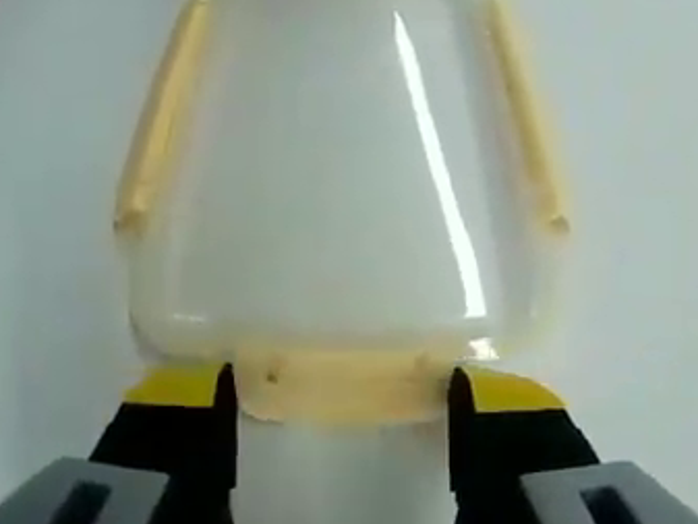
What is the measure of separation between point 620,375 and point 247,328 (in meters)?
0.132

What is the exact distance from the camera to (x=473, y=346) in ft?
0.451

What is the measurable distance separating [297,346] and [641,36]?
0.839 feet

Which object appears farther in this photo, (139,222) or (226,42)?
(226,42)

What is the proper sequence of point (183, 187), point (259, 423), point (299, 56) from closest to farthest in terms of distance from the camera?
1. point (259, 423)
2. point (183, 187)
3. point (299, 56)

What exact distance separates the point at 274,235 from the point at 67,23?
191mm

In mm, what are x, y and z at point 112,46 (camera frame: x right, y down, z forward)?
(-122, -105, 179)

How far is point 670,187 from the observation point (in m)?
0.159

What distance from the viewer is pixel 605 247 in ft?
0.490

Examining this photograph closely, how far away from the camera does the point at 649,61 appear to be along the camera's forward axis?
0.614 feet

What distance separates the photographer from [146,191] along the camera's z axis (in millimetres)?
147

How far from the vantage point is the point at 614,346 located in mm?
136

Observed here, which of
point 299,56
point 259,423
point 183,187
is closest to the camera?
point 259,423

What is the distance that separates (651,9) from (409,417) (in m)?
0.293

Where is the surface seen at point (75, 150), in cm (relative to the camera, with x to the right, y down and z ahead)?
(-11.9, -4.4, 15.8)

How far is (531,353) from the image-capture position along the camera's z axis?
0.447 feet

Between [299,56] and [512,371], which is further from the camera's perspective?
[299,56]

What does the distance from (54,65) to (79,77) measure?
0.026 meters

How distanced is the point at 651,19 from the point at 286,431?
30.7cm

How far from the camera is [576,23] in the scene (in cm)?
19.3

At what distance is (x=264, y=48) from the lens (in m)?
0.174

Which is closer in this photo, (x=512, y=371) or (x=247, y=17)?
(x=512, y=371)

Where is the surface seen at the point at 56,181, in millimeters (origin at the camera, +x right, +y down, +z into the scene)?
(-124, -29, 153)
